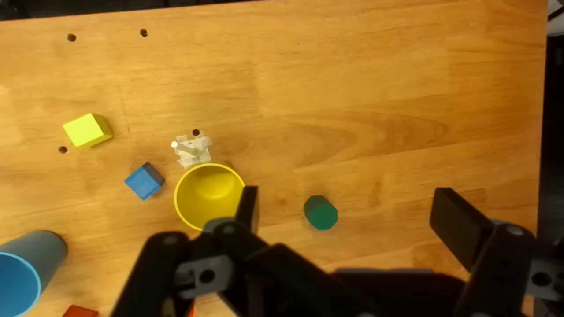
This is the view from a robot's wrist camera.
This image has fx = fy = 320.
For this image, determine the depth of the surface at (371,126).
Maybe 454 millimetres.

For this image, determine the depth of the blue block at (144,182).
Maybe 391 millimetres.

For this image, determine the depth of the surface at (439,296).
Maybe 86 millimetres.

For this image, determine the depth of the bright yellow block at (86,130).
Maybe 370 millimetres.

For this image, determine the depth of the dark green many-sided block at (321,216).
Maybe 426 millimetres.

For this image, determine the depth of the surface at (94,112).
Maybe 394 millimetres.

